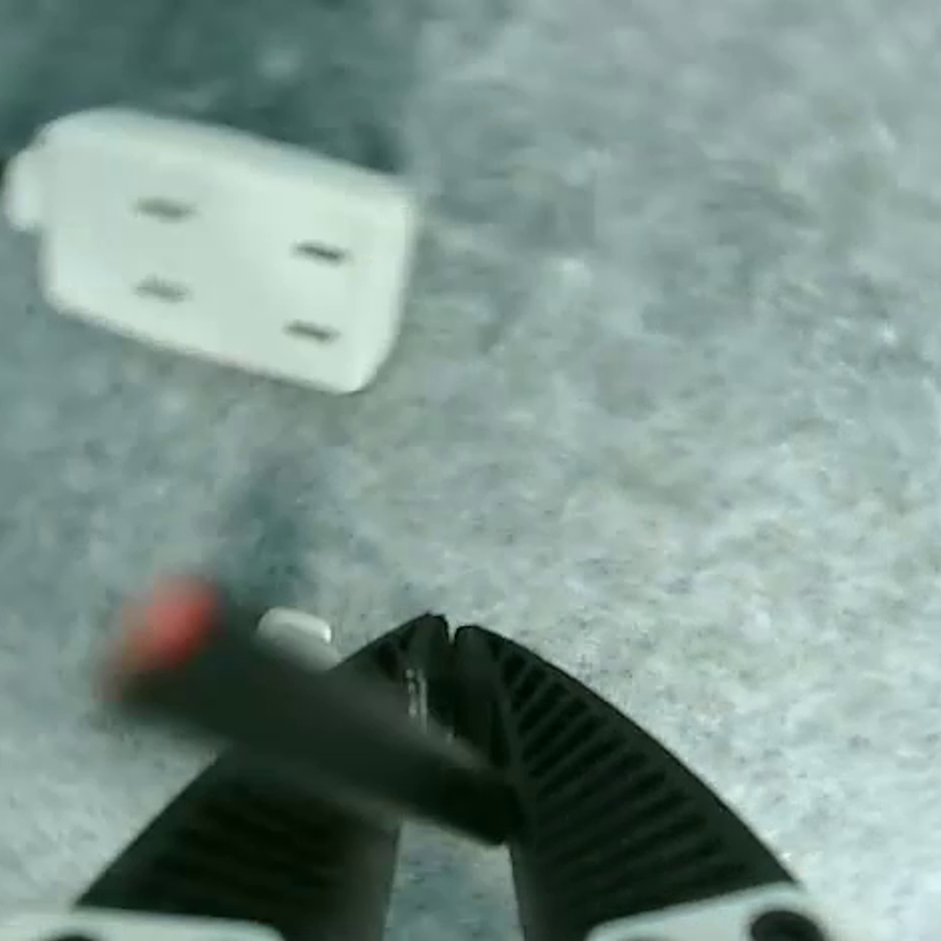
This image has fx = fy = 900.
Prompt: What's the overall length of the socket, in inches? No need to be exact.
Response: About 2 inches

Prompt: Would you say the socket is wider than 0.7 inches?
Response: Yes

Prompt: Estimate the distance from the camera to the socket. Use inches. No need to be exact.
Response: About 5 inches

